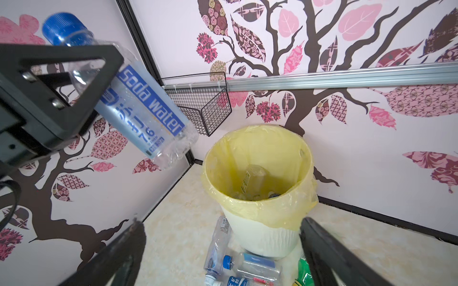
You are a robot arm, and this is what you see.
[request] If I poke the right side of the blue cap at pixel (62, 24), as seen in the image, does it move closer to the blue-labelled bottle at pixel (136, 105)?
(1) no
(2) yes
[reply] (1) no
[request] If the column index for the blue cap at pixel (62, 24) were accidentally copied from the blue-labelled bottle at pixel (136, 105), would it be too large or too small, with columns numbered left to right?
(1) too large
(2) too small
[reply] (1) too large
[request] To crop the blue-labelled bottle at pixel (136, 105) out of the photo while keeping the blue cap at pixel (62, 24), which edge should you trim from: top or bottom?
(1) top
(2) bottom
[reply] (2) bottom
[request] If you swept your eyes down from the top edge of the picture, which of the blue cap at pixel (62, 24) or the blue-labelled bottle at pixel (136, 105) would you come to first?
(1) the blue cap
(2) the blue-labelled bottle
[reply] (1) the blue cap
